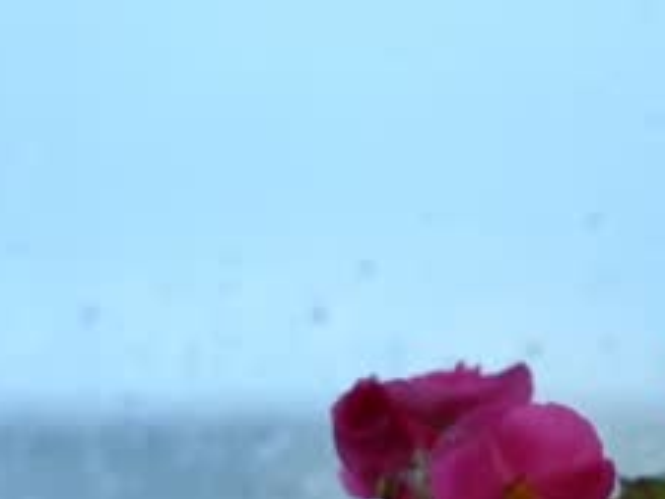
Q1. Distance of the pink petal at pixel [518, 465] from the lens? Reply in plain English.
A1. The pink petal at pixel [518, 465] has a depth from the camera of 60.1 cm.

